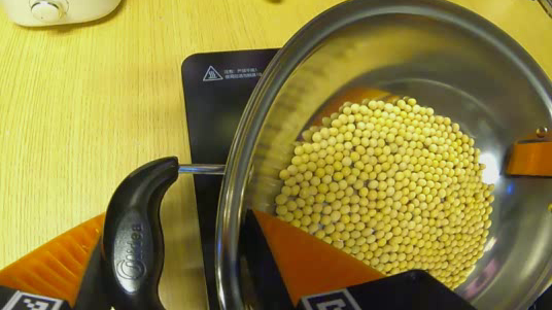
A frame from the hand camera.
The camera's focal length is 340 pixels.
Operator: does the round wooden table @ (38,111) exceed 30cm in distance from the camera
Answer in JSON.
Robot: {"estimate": false}
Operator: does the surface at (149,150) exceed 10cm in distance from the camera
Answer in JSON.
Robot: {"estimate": true}
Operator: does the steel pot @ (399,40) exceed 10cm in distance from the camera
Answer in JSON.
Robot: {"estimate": true}
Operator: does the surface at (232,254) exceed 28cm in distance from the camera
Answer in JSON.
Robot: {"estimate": false}
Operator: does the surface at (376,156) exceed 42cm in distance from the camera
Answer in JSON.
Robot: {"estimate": false}
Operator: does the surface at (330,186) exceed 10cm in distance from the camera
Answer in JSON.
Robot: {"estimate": true}
